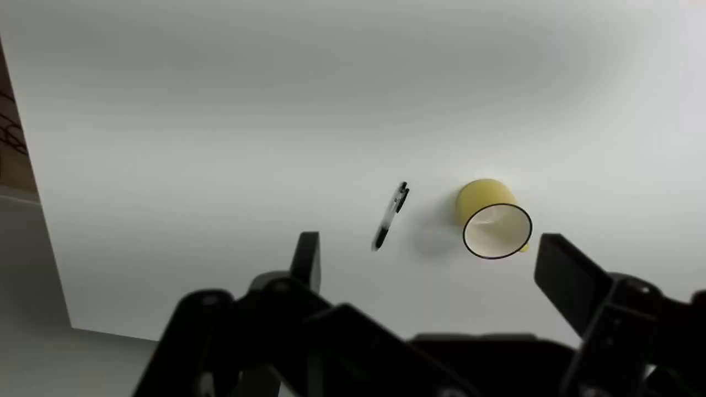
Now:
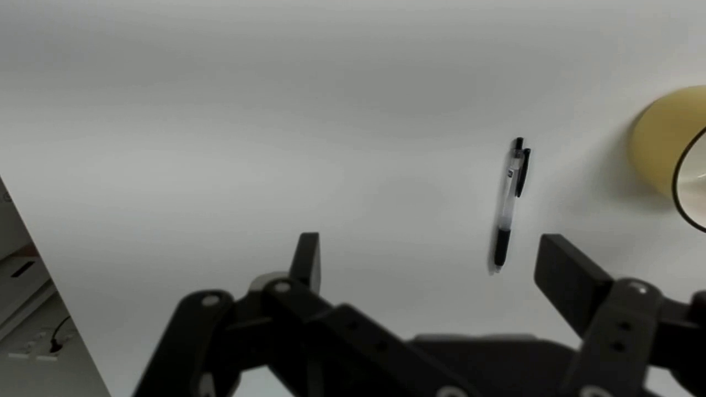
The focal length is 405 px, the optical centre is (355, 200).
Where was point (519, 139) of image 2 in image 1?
[405, 182]
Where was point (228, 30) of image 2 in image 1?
[248, 75]
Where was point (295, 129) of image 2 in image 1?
[275, 144]
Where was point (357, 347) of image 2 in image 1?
on the gripper
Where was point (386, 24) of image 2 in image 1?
[348, 103]
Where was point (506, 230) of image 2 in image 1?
[386, 229]
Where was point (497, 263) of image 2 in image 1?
[377, 246]
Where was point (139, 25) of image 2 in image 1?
[184, 51]
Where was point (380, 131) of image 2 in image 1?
[329, 159]
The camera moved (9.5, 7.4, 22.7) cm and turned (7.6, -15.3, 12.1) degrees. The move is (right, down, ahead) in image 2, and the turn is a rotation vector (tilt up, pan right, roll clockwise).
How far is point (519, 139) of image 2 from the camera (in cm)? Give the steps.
Match in image 1: (405, 182)
Lens distortion: small
Corrected for the turn = (405, 182) rotated by (-7.6, 15.3, -12.1) degrees = (521, 214)
Disparity in y = 214 - 139 = 75 px
Pixels from centre = 214 - 200 = 14 px
Depth = (focal length * move down - pixels from centre * move ahead) / disparity = (405 * 7.4 - 14 * 22.7) / 75 = (2997 - 317.8) / 75 = 2679.2 / 75 = 35.7 cm
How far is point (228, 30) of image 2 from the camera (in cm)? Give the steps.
Match in image 1: (248, 75)
Lens distortion: small
Corrected for the turn = (248, 75) rotated by (-7.6, 15.3, -12.1) degrees = (343, 148)
Disparity in y = 148 - 30 = 118 px
Pixels from centre = 148 - 200 = -52 px
Depth = (focal length * move down - pixels from centre * move ahead) / disparity = (405 * 7.4 - (-52) * 22.7) / 118 = (2997 - (-1180.4)) / 118 = 4177.4 / 118 = 35.4 cm
